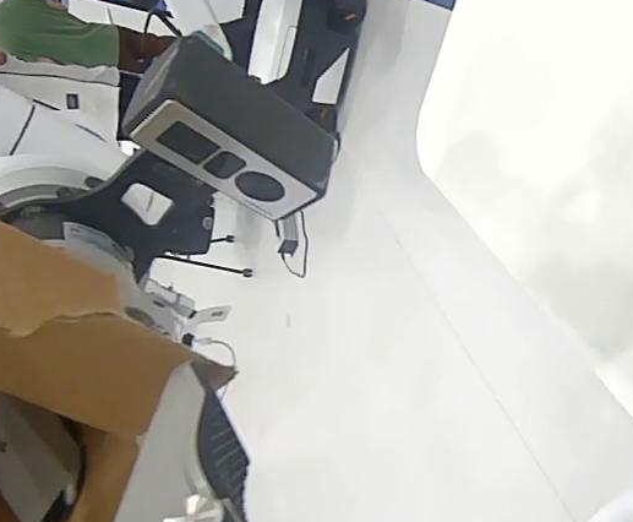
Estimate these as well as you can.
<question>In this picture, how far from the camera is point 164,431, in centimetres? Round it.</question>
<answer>11 cm</answer>
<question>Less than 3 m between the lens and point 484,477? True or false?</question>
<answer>true</answer>
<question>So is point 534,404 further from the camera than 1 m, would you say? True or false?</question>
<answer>true</answer>
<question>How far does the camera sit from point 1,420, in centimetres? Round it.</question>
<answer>18 cm</answer>
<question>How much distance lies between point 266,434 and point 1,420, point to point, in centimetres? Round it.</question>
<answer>319 cm</answer>
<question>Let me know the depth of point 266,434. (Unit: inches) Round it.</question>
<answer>128 in</answer>
